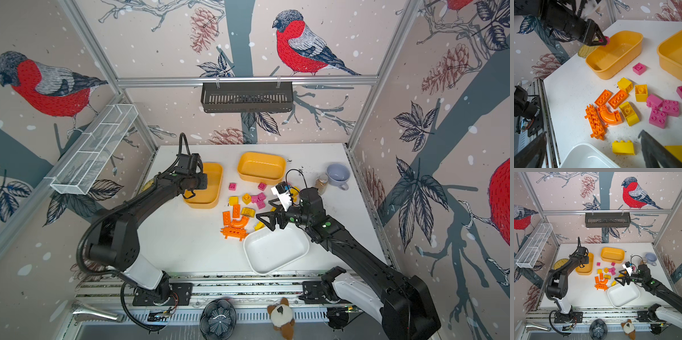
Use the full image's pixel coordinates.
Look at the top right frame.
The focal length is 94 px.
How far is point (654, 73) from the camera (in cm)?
32.8
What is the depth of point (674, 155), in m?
0.175
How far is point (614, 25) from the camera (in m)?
0.691
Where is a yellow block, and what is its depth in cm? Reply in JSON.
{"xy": [623, 147], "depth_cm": 21.4}
